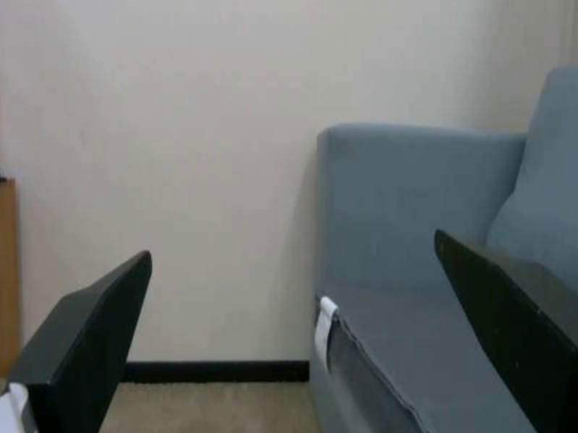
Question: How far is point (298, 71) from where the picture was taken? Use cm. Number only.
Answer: 100.9

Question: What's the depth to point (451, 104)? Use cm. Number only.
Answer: 108.9

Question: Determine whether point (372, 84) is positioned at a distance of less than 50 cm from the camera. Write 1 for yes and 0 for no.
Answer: 0

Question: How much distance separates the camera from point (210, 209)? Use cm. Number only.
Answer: 100.9

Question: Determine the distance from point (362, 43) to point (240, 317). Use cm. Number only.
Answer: 69.4

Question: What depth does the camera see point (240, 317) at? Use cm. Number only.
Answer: 105.3

